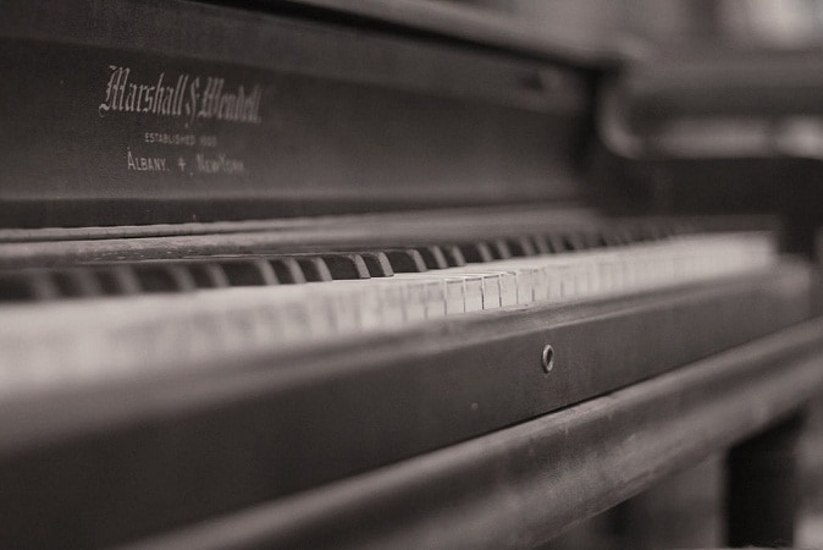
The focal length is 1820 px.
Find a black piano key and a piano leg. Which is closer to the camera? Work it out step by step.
Black piano key: at (164, 278), depth ~ 145.0 cm
Piano leg: at (764, 487), depth ~ 258.6 cm
Depths: 145.0 < 258.6
Answer: black piano key
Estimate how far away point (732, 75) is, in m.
3.554
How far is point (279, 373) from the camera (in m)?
1.385
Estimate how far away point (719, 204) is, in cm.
295.2
